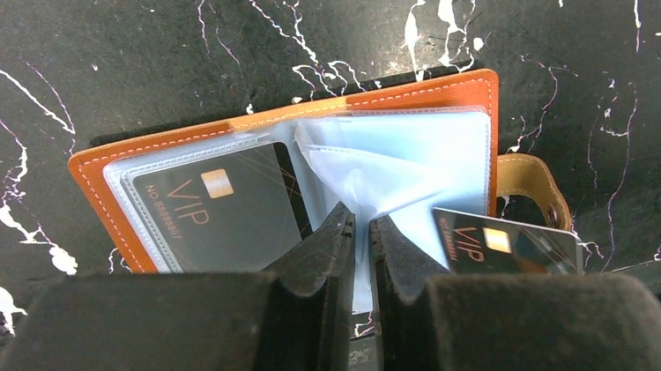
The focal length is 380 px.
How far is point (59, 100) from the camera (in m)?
0.130
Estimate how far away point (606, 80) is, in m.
0.162
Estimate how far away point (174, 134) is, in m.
0.140
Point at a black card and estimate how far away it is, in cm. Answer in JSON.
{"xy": [491, 245], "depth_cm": 14.6}
